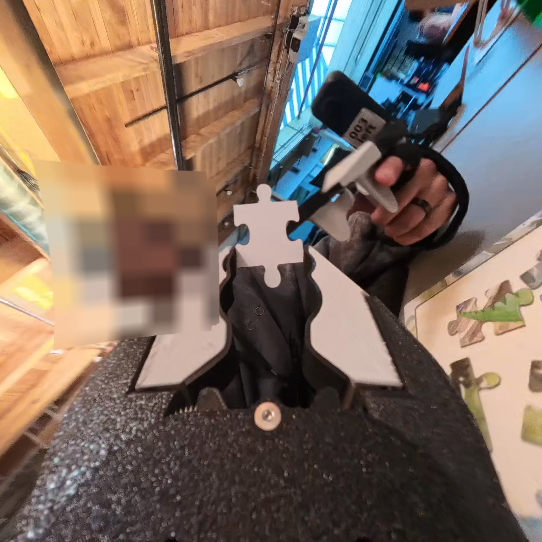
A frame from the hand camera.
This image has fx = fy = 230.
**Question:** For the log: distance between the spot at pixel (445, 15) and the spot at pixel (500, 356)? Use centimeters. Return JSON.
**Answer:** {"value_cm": 351.8}

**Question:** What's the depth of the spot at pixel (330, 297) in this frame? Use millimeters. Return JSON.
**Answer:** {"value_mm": 92}

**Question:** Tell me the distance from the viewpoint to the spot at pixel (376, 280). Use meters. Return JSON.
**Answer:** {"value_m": 0.388}

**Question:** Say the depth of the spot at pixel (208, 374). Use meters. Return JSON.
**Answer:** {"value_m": 0.067}

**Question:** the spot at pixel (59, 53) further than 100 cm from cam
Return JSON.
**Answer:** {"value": true}

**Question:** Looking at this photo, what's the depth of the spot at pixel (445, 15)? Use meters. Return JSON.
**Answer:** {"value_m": 2.154}

